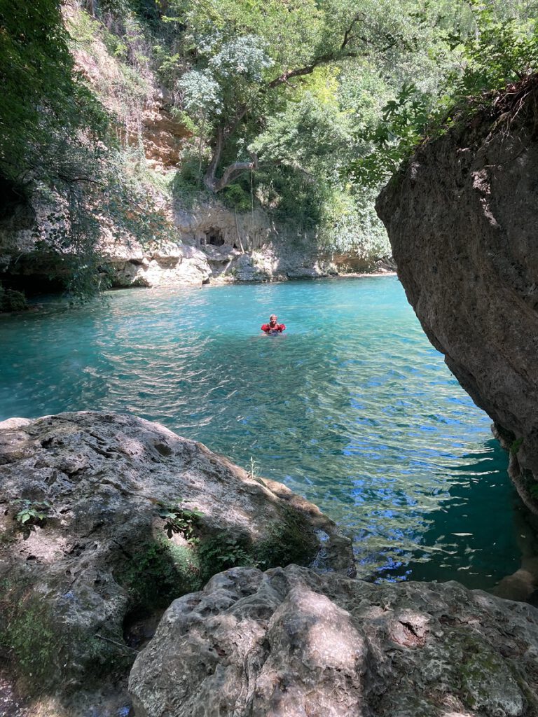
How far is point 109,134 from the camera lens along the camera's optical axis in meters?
12.6

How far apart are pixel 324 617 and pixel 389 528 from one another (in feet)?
10.2

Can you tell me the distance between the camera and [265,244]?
102 feet

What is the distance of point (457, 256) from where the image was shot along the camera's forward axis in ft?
12.6

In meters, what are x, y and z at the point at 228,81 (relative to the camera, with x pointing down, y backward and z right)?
(-15.31, -25.41, -2.27)

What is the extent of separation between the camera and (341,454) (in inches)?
243

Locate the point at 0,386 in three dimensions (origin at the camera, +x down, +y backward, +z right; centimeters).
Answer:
(56, -909, -531)

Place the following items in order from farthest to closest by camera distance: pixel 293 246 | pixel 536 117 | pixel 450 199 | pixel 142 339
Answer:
pixel 293 246
pixel 142 339
pixel 450 199
pixel 536 117

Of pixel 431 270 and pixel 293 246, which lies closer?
pixel 431 270

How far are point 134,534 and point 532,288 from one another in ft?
9.88

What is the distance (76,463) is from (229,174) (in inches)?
1119

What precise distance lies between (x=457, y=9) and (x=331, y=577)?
23.4 m

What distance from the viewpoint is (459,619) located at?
2.06 metres

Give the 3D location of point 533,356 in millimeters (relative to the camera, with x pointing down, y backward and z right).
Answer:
(-18, -3453, 1987)

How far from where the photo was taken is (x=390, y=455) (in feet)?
20.1

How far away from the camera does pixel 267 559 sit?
130 inches

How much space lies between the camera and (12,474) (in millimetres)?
3086

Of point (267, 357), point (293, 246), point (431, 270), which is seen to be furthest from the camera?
point (293, 246)

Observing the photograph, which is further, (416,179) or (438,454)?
(438,454)

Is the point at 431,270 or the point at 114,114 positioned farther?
the point at 114,114

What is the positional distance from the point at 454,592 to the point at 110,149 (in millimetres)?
11468

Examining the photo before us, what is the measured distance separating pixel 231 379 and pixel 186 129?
81.1 ft

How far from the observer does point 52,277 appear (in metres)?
9.73
